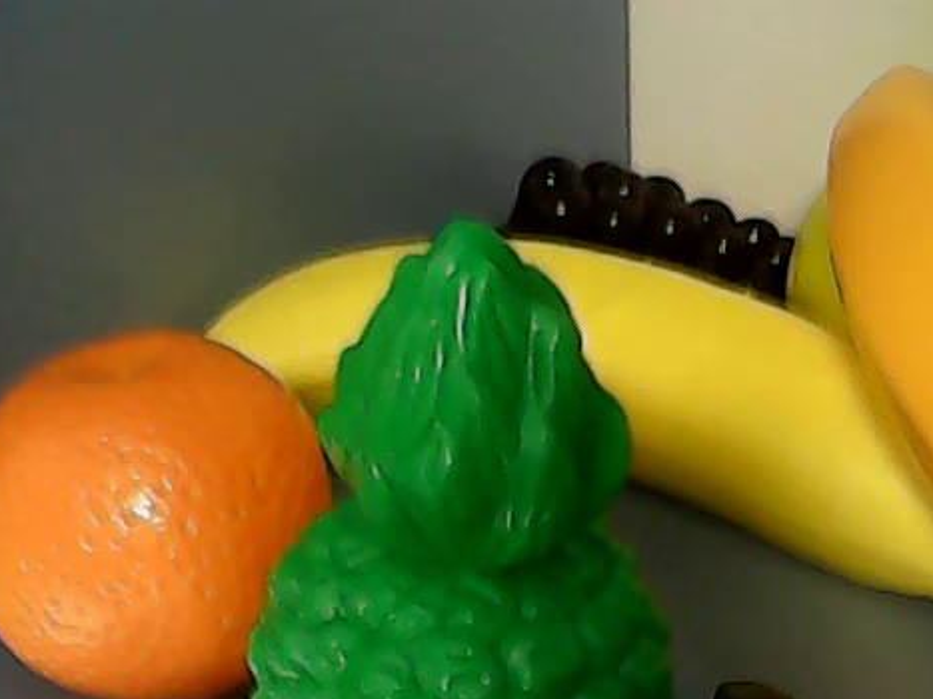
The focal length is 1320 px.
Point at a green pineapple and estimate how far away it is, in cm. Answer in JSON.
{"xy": [460, 660], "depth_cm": 11.0}
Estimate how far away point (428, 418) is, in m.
0.103
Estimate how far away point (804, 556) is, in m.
0.196
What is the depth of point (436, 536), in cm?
10.9
